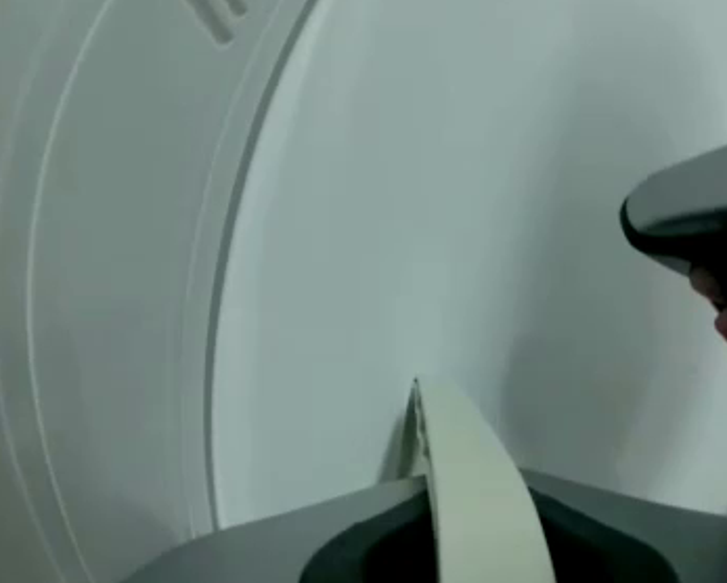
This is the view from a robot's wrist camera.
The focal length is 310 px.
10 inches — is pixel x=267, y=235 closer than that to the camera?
Yes

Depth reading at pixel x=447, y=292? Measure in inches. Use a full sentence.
The distance from the camera to pixel x=447, y=292 is 6.6 inches.

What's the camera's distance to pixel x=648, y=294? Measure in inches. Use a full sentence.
Pixel x=648, y=294 lies at roughly 6.2 inches from the camera.

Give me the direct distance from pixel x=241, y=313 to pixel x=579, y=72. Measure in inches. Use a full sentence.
The distance of pixel x=241, y=313 from pixel x=579, y=72 is about 9.7 inches.

